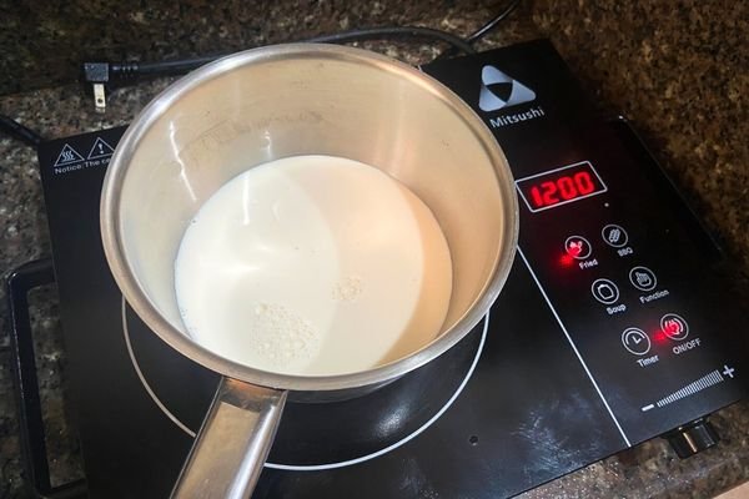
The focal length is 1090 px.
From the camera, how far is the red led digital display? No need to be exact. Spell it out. Six hundred eighty-five millimetres
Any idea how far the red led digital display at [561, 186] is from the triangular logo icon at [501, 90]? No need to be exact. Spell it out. Eighty-one millimetres
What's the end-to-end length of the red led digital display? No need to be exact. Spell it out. Fifty-one millimetres
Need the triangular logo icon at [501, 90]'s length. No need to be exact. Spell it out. Thirty-seven millimetres
